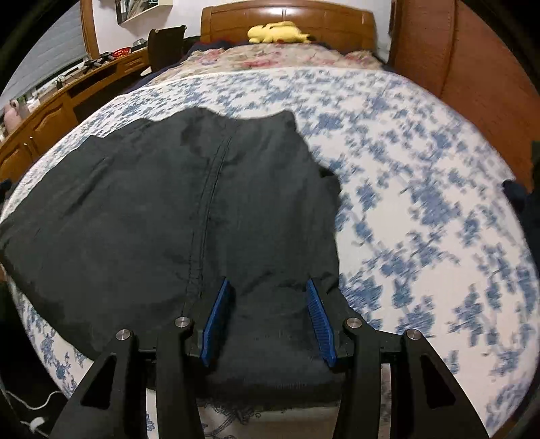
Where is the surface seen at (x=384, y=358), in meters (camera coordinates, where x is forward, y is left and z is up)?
(0.064, -0.045, -0.052)

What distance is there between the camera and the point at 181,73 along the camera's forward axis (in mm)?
816

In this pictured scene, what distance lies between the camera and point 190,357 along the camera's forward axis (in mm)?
62

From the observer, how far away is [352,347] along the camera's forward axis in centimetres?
6.5

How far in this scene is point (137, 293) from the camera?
11.8 cm

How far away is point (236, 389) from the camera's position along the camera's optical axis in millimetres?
71

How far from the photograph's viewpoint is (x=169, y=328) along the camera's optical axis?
69 millimetres

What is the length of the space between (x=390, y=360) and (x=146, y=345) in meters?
0.099

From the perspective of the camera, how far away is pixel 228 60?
35.08 inches

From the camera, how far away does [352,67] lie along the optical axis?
0.771 meters

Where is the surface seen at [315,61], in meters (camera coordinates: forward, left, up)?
(0.831, -0.231, 0.901)

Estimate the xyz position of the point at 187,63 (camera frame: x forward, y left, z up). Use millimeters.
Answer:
(948, 555, 1085)

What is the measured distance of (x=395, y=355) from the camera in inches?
2.47

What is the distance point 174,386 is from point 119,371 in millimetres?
22
